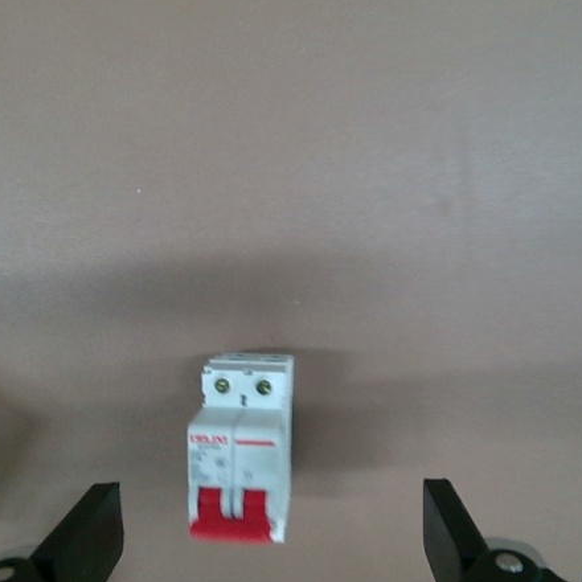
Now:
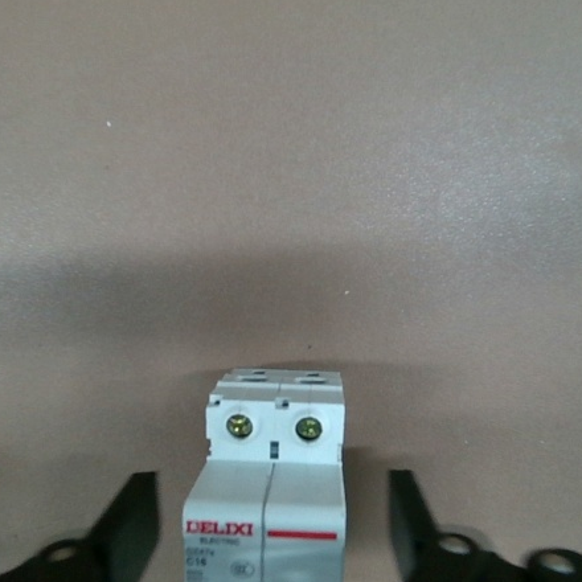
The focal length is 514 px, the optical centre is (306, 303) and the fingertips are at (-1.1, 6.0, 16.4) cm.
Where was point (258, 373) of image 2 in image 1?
[238, 355]
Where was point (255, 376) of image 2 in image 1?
[235, 357]
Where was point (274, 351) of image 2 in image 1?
[248, 341]
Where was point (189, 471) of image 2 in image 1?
[190, 415]
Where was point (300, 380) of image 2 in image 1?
[263, 359]
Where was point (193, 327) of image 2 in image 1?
[195, 325]
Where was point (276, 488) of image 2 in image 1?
[243, 420]
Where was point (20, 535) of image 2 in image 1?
[79, 465]
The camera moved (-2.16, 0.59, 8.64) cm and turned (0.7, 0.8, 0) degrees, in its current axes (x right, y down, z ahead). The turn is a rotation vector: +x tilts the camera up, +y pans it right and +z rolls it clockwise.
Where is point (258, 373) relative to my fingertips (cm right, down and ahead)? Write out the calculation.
Same point in image 1: (238, 355)
Lens distortion: small
With the camera's turn undone = (238, 355) rotated by (-0.7, -0.8, 0) degrees = (231, 361)
Disparity in x = 231 - 258 = -27 px
Pixels from centre = 231 - 306 = -75 px
Depth = (focal length * move right - pixels from centre * move ahead) / disparity = (514 * (-2.16) - (-75) * 8.64) / (-27) = (-1110.24 - (-648)) / (-27) = -462.24 / (-27) = 17.1 cm
Right of the camera = (x - centre x) * depth / focal length = (258 - 306) * 17.1 / 514 = -1.6 cm
Down from the camera = (y - centre y) * depth / focal length = (373 - 303) * 17.1 / 514 = 2.3 cm
From the fingertips = (right, down, depth) - fingertips = (-1.6, 2.3, 17.1) - (-1.1, 6.0, 16.4) = (-0.5, -3.7, 0.7) cm
Between the fingers? no
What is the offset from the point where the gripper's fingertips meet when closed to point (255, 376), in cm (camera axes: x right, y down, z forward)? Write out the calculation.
Same point in image 1: (235, 357)
Lens distortion: small
With the camera's turn undone = (235, 357) rotated by (-0.7, -0.8, 0) degrees = (228, 363)
Disparity in x = 228 - 255 = -27 px
Pixels from centre = 228 - 306 = -78 px
Depth = (focal length * move right - pixels from centre * move ahead) / disparity = (514 * (-2.16) - (-78) * 8.64) / (-27) = (-1110.24 - (-673.92)) / (-27) = -436.32 / (-27) = 16.2 cm
Right of the camera = (x - centre x) * depth / focal length = (255 - 306) * 16.2 / 514 = -1.6 cm
Down from the camera = (y - centre y) * depth / focal length = (376 - 303) * 16.2 / 514 = 2.3 cm
From the fingertips = (right, down, depth) - fingertips = (-1.6, 2.3, 16.2) - (-1.1, 6.0, 16.4) = (-0.5, -3.7, -0.2) cm
Between the fingers? no
